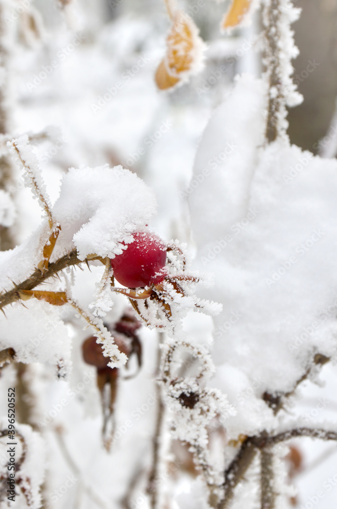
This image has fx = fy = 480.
Query: The frost-covered twig @ 31,172 and the spot at 144,203: distance? In cm, please. Just the number.
Result: 3.4
Query: The spot at 243,371 and the clump of snow @ 101,210: distance? In cm, please. Just the number.
Result: 9.4
Query: The red rose hip @ 140,261 and the thin branch @ 34,185: distance? In cm, please. Just the number.
Result: 3.7
Query: The spot at 273,66 and the spot at 234,267: distance? In cm, please. Just the number.
Result: 8.9
Query: Could you estimate how far the red rose hip @ 140,261 is from the camera? In cm, please. Just the number.
Result: 13.7
Query: camera to the thin branch @ 34,185 distance pls
In cm, please. Just the number.
Result: 13.5
Query: How far is the spot at 273,66 from me, looking through this camera? In cm, please. Just the number.
Result: 20.9
Query: What's the depth of the clump of snow @ 101,210 in this frame? In cm, please. Just the number.
Result: 14.6
